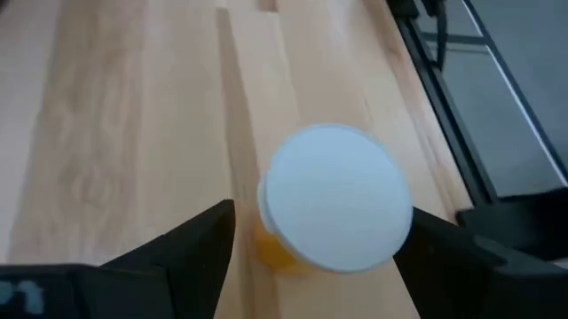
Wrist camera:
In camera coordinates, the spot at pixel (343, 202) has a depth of 75 millimeters.
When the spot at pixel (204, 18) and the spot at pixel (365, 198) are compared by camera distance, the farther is the spot at pixel (204, 18).
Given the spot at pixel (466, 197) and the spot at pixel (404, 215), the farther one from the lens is the spot at pixel (466, 197).
